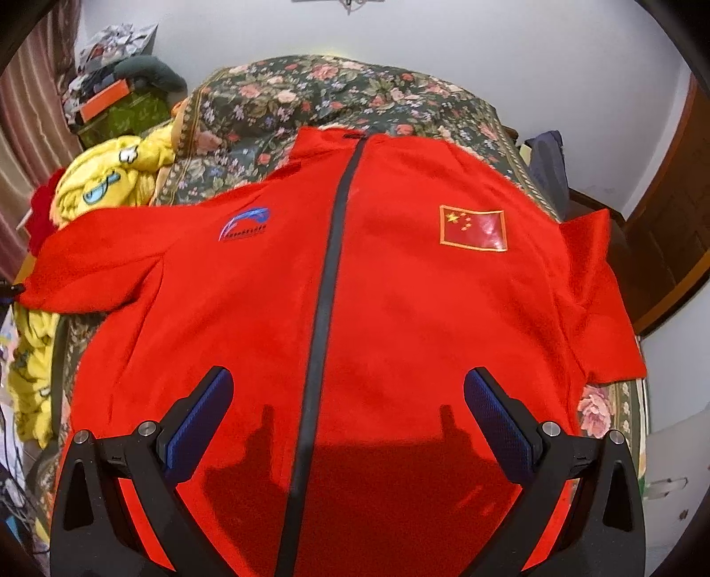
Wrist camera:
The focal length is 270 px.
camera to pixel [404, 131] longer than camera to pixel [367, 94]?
no
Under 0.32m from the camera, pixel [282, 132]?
no
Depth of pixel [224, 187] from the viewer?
around 0.420m
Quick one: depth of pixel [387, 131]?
around 0.353m
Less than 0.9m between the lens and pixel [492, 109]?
yes
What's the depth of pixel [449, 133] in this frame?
around 0.394m
